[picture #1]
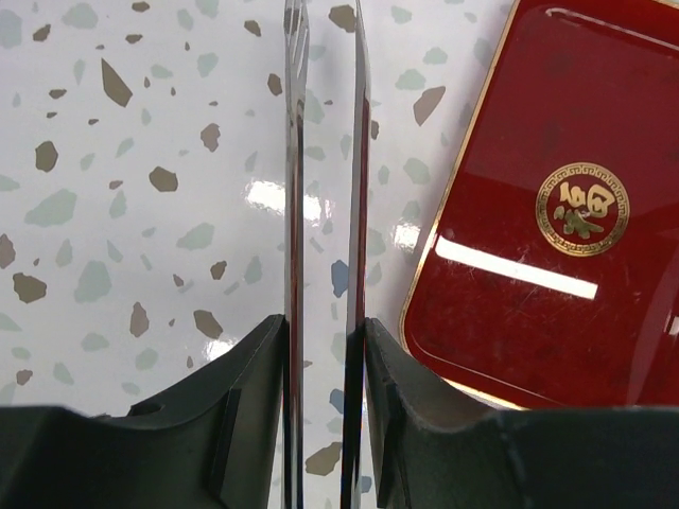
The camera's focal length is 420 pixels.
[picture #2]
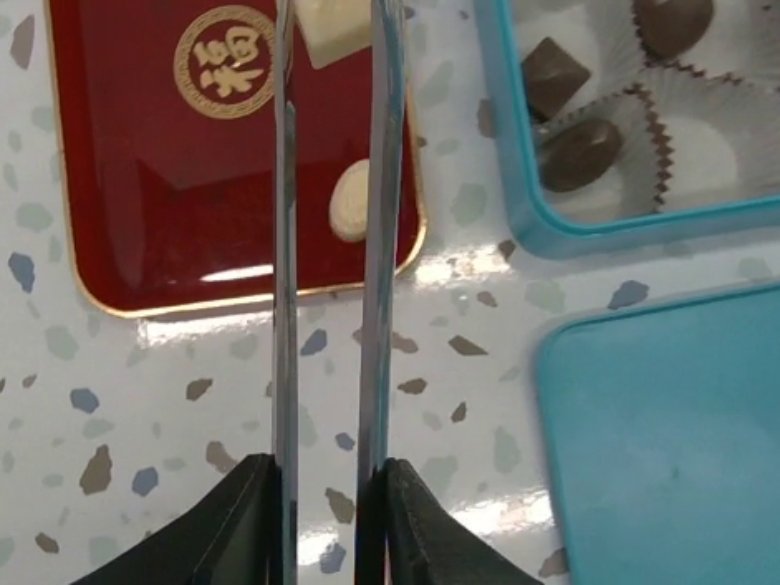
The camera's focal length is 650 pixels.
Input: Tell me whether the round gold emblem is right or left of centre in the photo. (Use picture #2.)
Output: Left
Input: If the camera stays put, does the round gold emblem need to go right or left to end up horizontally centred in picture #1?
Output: Left
